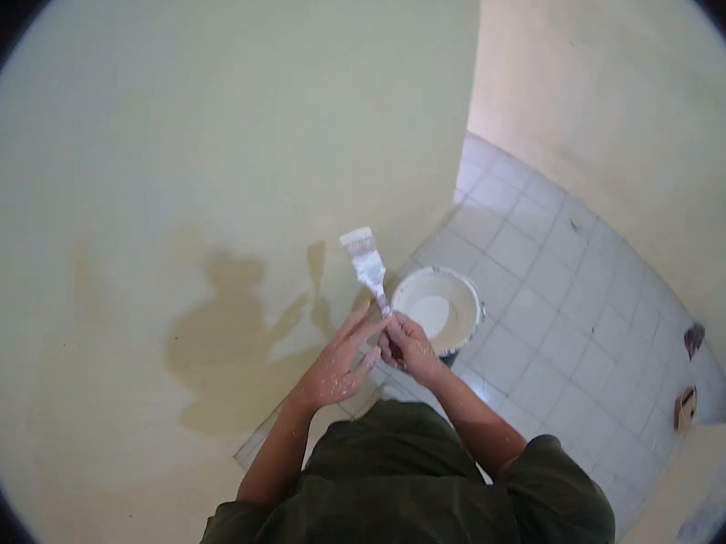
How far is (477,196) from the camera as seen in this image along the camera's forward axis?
1.730 meters

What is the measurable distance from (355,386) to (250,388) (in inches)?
25.10

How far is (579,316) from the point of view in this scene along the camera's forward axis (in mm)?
1282

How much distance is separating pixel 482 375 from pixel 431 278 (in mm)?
790

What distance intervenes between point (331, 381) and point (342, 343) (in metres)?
0.057

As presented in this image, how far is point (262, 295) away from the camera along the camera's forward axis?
2.360 ft

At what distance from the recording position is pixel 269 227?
65.6cm

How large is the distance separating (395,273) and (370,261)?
3.656 ft

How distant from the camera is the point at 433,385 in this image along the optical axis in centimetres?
41.4

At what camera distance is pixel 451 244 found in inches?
65.62

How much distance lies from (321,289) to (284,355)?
29.1 centimetres

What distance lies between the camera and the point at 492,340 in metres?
1.429

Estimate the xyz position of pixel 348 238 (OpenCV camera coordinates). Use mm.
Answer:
(-25, -61, 495)

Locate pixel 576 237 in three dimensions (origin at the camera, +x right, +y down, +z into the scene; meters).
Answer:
(1.449, -0.252, 1.485)

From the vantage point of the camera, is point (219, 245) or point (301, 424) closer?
point (301, 424)

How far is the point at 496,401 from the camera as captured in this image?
1280 millimetres

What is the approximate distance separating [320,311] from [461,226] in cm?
109.6

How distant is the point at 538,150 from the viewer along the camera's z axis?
5.274 ft

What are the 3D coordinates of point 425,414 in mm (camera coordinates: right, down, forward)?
(132, 306, 533)
